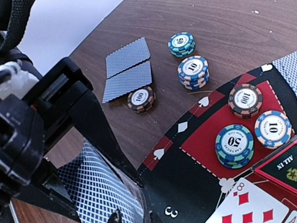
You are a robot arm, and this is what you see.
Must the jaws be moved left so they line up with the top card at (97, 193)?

yes

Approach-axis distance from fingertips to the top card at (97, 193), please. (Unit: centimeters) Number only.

3.5

